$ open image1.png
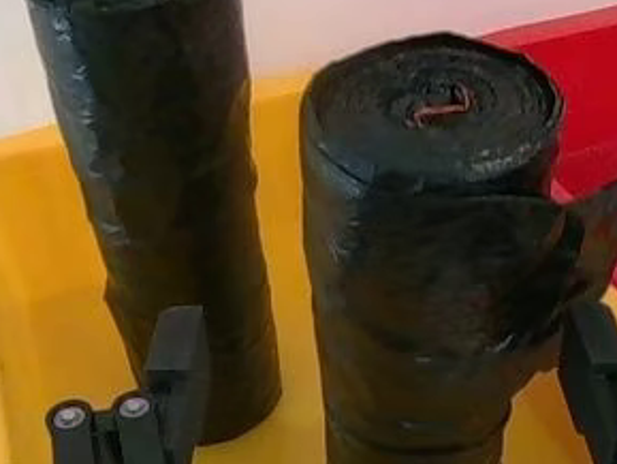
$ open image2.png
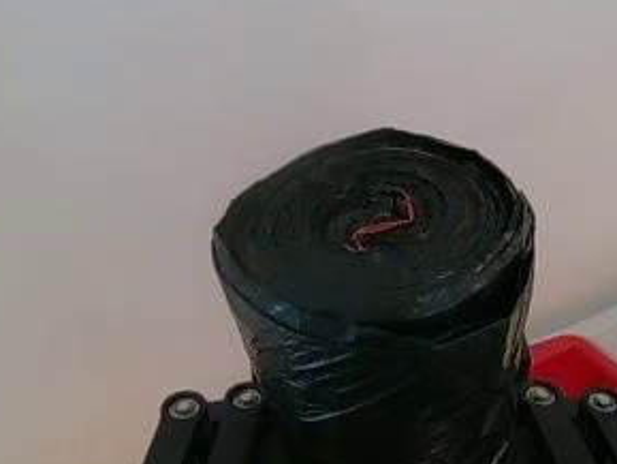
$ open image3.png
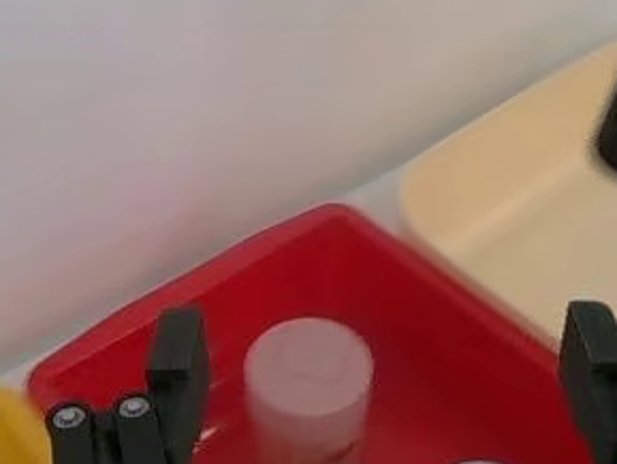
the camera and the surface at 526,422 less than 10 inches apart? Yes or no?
No.
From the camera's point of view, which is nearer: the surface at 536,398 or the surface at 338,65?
The surface at 536,398.
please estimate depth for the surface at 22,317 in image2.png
15.4 inches.
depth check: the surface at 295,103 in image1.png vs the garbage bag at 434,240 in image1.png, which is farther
The surface at 295,103 in image1.png.
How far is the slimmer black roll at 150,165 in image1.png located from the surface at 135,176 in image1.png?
0.2 inches.
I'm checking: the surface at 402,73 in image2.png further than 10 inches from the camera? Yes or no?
Yes.
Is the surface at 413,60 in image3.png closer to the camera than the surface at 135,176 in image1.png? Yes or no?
No.
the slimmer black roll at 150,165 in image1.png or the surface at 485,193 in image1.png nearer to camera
The surface at 485,193 in image1.png.
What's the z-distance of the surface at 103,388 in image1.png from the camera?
12.3 inches.
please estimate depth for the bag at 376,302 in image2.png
4.6 inches.
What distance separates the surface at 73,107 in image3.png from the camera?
15.9 inches.
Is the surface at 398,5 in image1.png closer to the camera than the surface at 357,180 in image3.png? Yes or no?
Yes.
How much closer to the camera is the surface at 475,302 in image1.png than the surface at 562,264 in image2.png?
15.7 inches.
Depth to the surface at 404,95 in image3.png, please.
21.8 inches.
